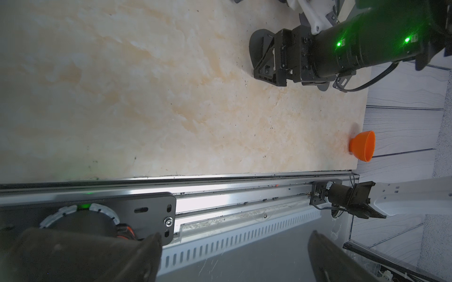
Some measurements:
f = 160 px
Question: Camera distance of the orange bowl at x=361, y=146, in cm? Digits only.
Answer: 57.3

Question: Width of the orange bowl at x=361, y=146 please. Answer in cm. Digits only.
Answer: 9.1

